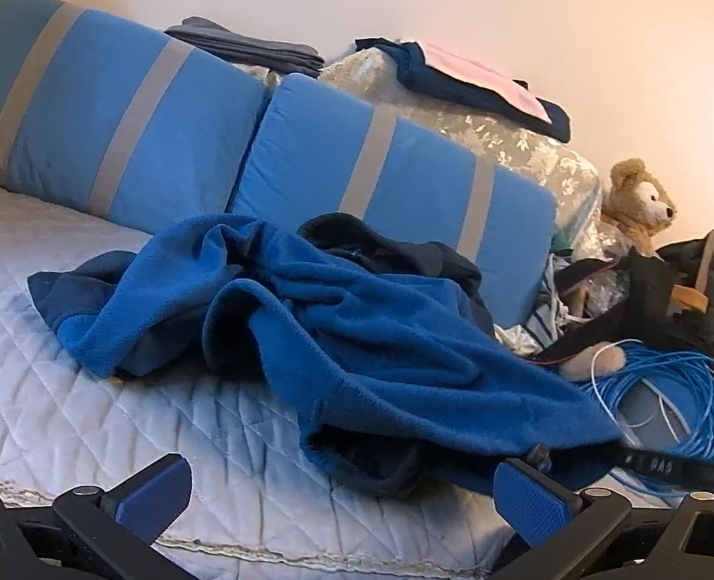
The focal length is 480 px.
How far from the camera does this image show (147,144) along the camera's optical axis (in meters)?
0.707

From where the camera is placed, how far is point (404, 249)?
2.177 ft

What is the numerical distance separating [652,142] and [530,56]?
49.9 centimetres

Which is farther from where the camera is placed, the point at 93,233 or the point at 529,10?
the point at 529,10

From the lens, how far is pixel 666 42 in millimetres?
1168

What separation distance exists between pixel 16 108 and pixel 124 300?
0.519 m

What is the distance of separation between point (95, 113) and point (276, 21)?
55.9cm

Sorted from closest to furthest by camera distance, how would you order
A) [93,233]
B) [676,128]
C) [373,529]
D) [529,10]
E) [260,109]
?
[373,529]
[93,233]
[260,109]
[529,10]
[676,128]

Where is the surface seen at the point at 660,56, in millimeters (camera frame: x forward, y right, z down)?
(1183, 944, -767)

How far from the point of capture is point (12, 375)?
334mm

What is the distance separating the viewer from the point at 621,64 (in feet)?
3.877

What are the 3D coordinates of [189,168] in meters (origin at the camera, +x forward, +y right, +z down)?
(0.739, -0.268, -0.202)

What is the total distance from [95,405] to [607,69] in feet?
4.815

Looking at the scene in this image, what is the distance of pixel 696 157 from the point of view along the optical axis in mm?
1318

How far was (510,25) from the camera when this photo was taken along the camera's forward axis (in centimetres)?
111.3

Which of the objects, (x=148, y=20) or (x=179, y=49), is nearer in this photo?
(x=179, y=49)

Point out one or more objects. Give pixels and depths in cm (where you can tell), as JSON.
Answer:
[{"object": "blue fleece", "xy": [345, 327]}, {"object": "dark garment", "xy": [403, 250], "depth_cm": 65.7}]

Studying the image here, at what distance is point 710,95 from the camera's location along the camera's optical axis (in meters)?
1.244
